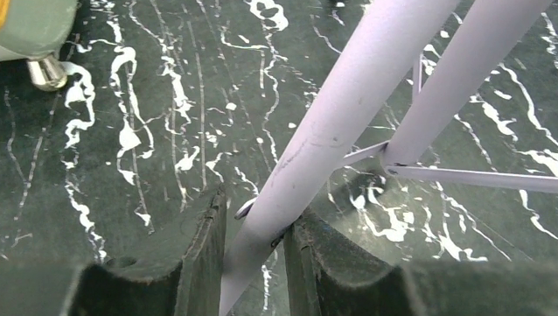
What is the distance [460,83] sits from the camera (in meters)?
0.168

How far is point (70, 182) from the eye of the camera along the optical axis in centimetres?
26.1

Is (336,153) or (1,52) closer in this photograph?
(336,153)

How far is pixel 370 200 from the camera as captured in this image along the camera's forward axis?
0.263 m

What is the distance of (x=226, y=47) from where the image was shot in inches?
12.13

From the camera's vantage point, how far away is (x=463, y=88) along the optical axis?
0.558 feet

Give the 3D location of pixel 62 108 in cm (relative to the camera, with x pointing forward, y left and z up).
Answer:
(28.3, 16.8, 3.8)

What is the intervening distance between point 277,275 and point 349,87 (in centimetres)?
18.2

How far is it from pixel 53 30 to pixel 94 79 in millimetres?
48

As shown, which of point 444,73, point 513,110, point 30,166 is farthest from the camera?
point 513,110

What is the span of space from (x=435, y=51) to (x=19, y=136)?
33.3 cm

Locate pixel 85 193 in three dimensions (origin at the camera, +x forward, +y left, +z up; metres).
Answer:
(0.258, 0.136, -0.025)

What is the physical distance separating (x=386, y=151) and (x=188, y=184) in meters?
0.139

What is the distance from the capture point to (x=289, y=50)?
1.012 ft

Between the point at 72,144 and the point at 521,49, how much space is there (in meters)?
0.364

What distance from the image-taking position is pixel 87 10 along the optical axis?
0.320 m

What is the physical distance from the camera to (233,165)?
0.270 meters

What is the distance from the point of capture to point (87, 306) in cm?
3.5

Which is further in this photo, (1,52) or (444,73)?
(1,52)

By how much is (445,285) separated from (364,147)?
0.250 meters

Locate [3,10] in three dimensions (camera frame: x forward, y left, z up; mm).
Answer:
(196, 151, 81)

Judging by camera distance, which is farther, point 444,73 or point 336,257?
point 444,73

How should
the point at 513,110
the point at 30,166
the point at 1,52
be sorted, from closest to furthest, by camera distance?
the point at 1,52
the point at 30,166
the point at 513,110
